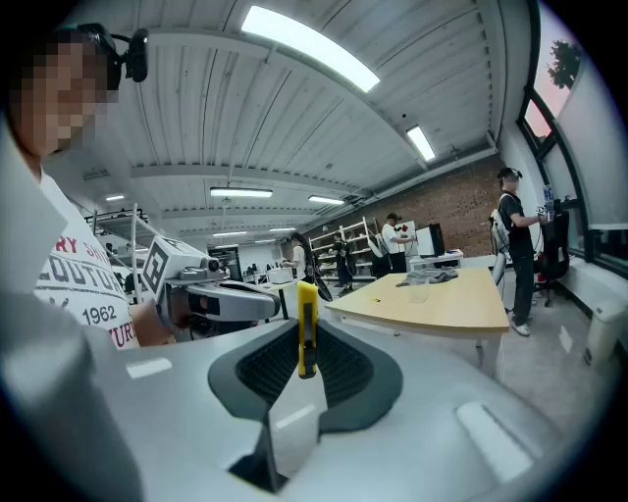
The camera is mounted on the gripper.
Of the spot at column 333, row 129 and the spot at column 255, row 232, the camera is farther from the spot at column 255, row 232.
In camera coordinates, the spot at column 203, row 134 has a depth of 1.43m.
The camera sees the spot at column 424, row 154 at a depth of 2.06m.
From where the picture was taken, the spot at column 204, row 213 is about 3.66m away.
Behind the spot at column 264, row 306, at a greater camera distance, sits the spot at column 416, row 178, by 2.98m.
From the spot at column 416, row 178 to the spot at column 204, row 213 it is 5.83m.
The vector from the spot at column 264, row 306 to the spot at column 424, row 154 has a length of 3.37m.
